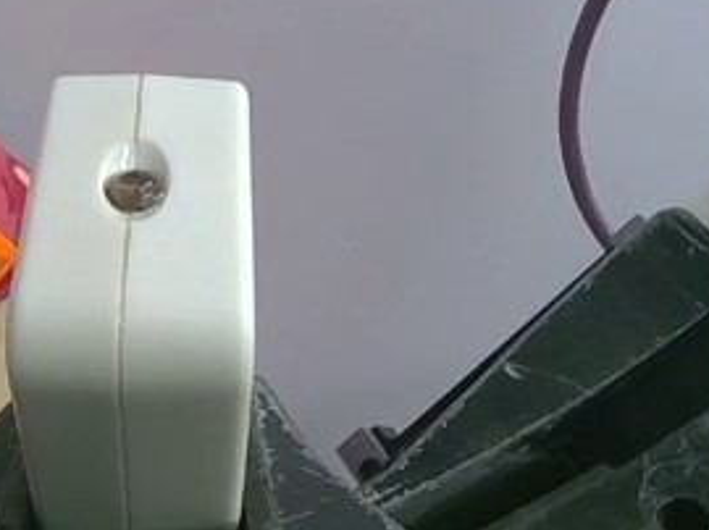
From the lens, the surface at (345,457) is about 25.1 cm away.
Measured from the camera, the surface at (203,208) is 8.5 cm away.
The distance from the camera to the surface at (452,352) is 80.0 cm.
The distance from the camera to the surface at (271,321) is 80.7 cm.
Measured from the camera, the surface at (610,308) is 20.3 cm away.
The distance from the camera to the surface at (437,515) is 18.0 cm.
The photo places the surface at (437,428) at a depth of 18.6 cm.
